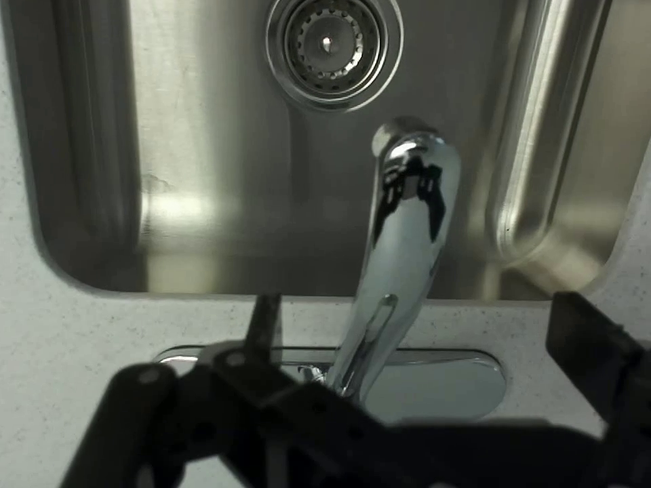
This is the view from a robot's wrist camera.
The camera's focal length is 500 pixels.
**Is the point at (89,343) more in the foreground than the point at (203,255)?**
Yes

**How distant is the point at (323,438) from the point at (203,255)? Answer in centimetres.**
37.5 centimeters

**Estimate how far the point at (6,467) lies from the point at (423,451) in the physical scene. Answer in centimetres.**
39.5 centimeters

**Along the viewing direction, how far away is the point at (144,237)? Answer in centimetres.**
43.5 centimeters

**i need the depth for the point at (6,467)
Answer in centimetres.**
35.8 centimeters

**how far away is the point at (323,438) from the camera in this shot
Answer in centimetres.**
8.4 centimeters

